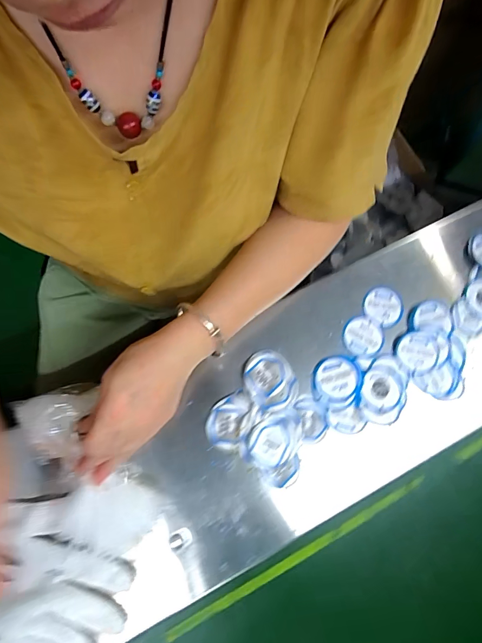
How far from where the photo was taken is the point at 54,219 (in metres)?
0.296

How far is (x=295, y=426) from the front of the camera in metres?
0.395

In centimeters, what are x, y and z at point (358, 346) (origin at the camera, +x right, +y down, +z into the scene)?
(13.9, 3.0, 42.3)

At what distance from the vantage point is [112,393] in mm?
309

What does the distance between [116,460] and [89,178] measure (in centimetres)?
25.3

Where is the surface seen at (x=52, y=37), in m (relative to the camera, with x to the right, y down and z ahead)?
(-0.106, -0.161, 0.202)

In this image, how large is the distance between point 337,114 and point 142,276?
0.721ft

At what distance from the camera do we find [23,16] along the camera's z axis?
0.631 ft

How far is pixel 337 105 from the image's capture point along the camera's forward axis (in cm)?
23.3

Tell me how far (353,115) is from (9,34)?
206mm

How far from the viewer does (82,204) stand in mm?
296

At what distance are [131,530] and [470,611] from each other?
0.734m

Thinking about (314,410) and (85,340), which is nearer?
(314,410)

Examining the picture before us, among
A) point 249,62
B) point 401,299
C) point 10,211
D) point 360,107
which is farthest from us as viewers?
point 401,299

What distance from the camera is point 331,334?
1.410 ft

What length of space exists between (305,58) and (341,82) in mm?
27

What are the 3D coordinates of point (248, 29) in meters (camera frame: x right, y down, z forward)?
(0.004, -0.159, 0.195)

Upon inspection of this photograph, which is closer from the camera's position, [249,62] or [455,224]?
[249,62]

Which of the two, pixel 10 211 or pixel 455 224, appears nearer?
pixel 10 211

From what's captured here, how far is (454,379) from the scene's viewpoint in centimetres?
41.9

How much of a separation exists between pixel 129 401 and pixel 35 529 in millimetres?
171

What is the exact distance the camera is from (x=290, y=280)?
0.359 metres

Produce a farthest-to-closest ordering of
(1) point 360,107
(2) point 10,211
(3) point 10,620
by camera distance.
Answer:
1. (3) point 10,620
2. (2) point 10,211
3. (1) point 360,107
